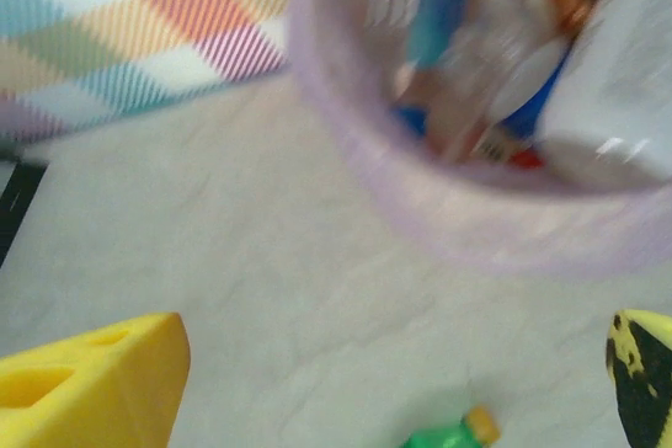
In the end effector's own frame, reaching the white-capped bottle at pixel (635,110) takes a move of 95 mm right, 5 mm up and 110 mm forward.
